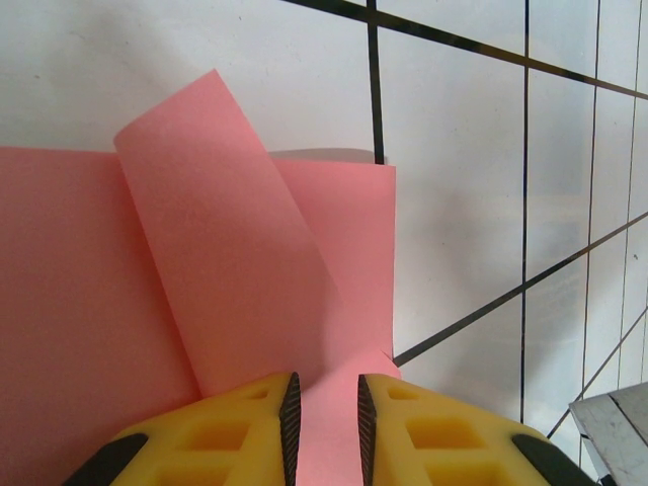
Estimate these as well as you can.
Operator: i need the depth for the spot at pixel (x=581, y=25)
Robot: 211 mm.
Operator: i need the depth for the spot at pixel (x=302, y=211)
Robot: 94 mm.
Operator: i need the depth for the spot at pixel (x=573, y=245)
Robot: 231 mm.
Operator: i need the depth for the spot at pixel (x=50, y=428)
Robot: 64 mm.
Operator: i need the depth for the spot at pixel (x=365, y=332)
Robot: 113 mm.
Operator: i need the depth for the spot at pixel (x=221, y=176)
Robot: 77 mm.
